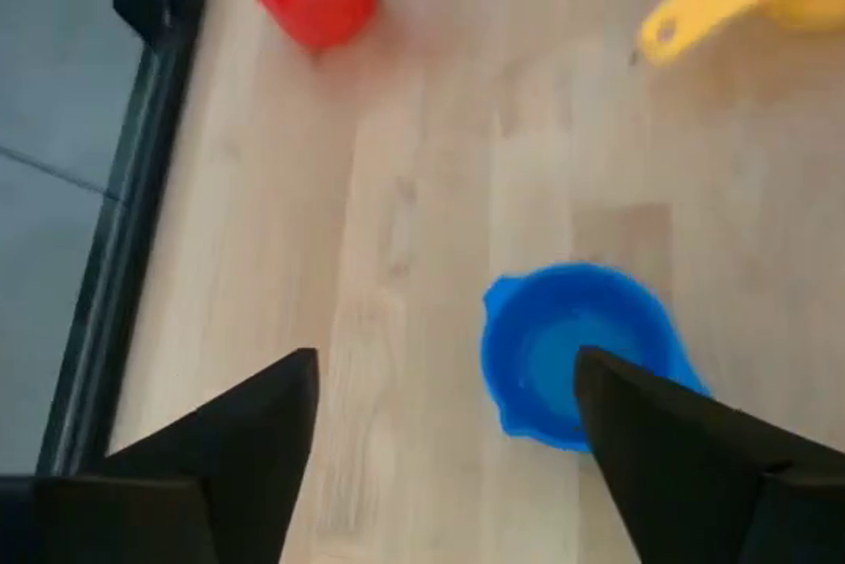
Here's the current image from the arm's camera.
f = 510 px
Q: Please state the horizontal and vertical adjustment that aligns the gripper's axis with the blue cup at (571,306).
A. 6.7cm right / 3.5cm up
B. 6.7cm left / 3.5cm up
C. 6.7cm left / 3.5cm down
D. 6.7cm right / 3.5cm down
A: D
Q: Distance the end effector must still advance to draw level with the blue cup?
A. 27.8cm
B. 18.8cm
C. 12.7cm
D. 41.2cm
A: C
